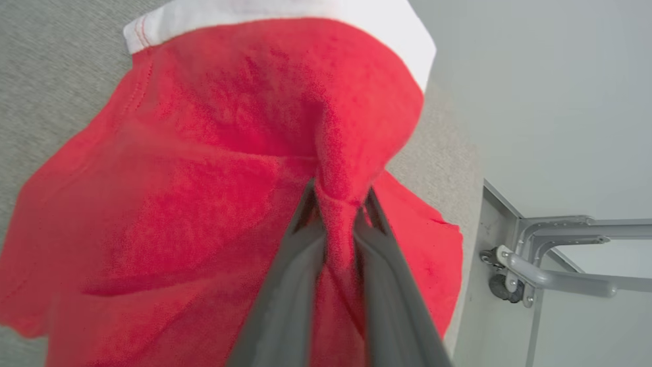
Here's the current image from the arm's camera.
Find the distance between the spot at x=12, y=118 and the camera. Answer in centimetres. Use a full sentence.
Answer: From the viewpoint of this photo, the spot at x=12, y=118 is 14.8 cm away.
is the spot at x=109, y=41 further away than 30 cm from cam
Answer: No.
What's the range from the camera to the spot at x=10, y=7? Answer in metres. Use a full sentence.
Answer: The depth of the spot at x=10, y=7 is 0.152 m.
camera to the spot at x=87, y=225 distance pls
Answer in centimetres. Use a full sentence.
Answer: The distance between the lens and the spot at x=87, y=225 is 15.3 cm.
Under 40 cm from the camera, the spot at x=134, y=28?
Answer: Yes.
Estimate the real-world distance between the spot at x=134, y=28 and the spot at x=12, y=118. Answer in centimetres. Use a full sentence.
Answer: The distance of the spot at x=134, y=28 from the spot at x=12, y=118 is about 7.8 cm.
